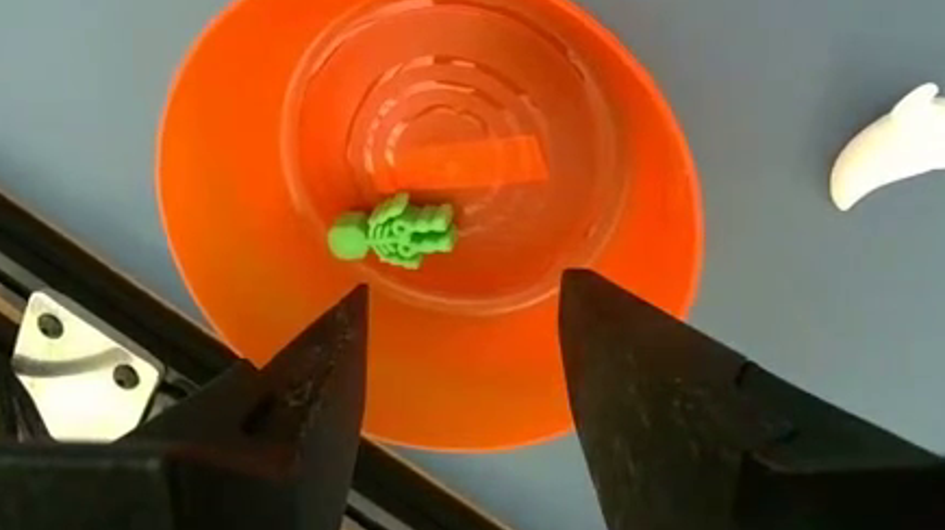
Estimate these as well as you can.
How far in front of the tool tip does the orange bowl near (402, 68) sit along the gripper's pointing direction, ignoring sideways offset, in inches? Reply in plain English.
Close to 3.2 inches.
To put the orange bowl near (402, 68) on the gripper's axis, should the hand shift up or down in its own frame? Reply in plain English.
Shift up.
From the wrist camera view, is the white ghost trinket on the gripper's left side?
no
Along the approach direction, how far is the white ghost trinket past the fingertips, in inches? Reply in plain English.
1.8 inches forward.
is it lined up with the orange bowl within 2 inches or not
yes
